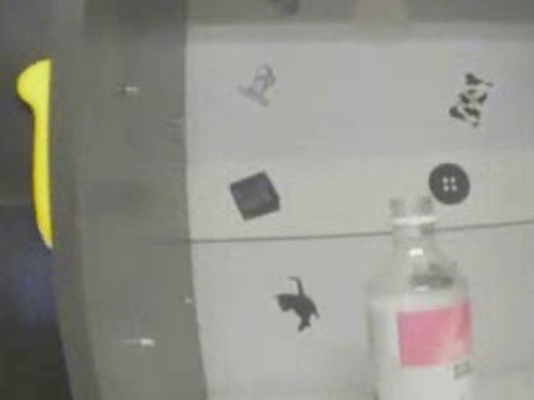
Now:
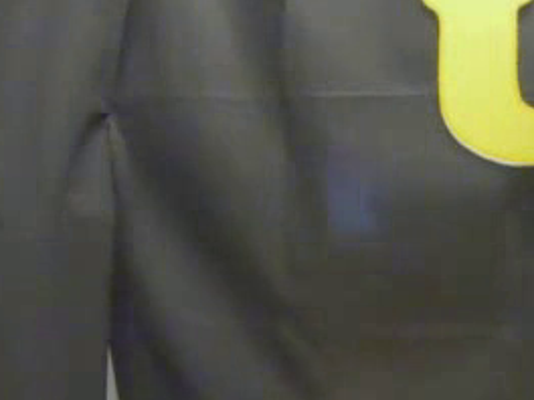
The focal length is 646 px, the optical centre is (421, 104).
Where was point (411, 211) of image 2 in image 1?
[10, 336]
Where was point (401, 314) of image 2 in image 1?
out of view
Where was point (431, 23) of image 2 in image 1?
[27, 118]
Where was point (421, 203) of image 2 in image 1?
[24, 331]
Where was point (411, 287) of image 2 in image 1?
out of view
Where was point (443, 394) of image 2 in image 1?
out of view
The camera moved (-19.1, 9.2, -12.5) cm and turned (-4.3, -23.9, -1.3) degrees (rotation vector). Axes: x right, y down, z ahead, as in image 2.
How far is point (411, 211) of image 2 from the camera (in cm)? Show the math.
Match in image 1: (10, 336)
Lens distortion: too large to triangulate
Estimated depth ≈ 94.5 cm
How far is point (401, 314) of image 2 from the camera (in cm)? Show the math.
Match in image 1: out of view, so can't triangulate
Estimated depth ≈ 94.0 cm
